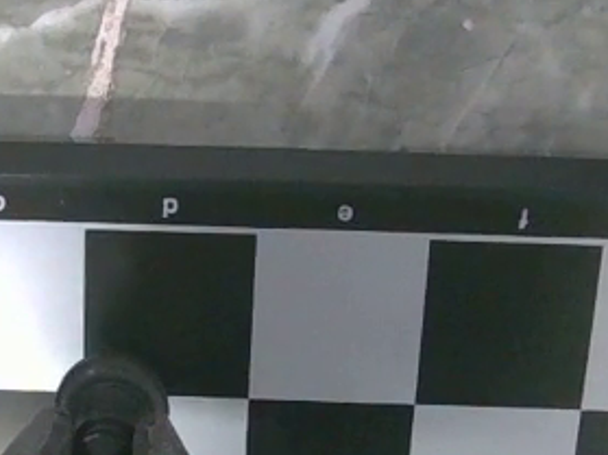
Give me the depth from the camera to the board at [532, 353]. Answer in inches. approximately 7.3 in
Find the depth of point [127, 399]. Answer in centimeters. approximately 15.8 cm
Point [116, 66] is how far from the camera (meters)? approximately 0.184 m
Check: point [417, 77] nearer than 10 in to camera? yes
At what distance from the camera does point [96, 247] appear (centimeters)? approximately 17.2 cm
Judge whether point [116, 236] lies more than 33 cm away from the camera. no
